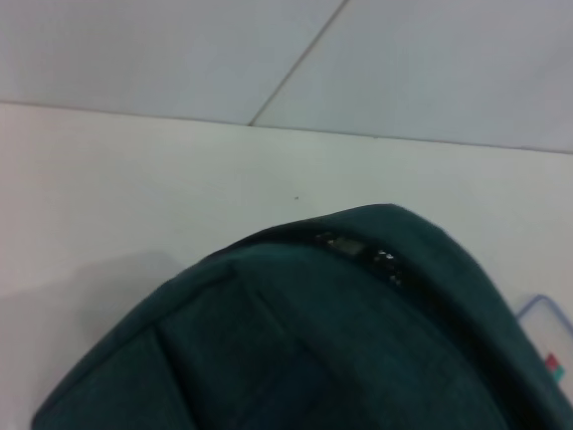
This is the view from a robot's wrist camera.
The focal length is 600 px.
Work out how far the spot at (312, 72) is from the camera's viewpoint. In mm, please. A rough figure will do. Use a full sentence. The spot at (312, 72) lies at roughly 448 millimeters from the camera.
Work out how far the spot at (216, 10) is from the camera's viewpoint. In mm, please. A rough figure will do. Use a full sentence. The spot at (216, 10) lies at roughly 366 millimeters from the camera.
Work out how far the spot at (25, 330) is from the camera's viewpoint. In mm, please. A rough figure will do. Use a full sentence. The spot at (25, 330) lies at roughly 306 millimeters from the camera.
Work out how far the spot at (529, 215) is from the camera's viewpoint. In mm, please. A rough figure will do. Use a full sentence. The spot at (529, 215) lies at roughly 647 millimeters from the camera.
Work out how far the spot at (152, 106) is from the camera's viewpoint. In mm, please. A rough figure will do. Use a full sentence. The spot at (152, 106) lies at roughly 423 millimeters from the camera.
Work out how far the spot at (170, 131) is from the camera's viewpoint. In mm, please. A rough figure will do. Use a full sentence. The spot at (170, 131) lies at roughly 434 millimeters from the camera.
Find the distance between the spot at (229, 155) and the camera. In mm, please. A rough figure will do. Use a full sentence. By my estimate, the spot at (229, 155) is 451 millimeters from the camera.
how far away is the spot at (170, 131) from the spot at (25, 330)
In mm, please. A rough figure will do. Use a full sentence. The actual distance between the spot at (25, 330) and the spot at (170, 131) is close to 180 millimeters.
